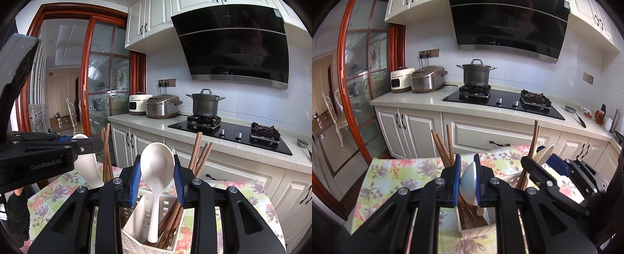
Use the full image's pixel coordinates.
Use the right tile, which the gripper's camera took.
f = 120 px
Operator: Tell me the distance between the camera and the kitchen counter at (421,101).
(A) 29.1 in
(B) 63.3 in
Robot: (A) 29.1 in
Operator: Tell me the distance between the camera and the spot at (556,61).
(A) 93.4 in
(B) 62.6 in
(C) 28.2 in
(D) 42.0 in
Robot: (C) 28.2 in
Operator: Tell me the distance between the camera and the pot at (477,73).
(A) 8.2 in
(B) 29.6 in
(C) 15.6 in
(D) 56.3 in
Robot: (B) 29.6 in
